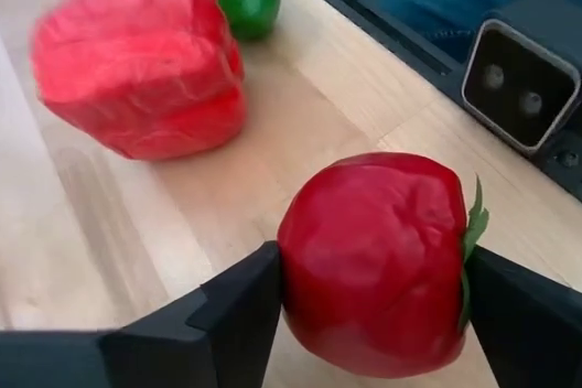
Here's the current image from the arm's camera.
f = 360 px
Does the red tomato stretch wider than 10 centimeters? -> No.
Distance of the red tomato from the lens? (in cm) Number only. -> 8.8
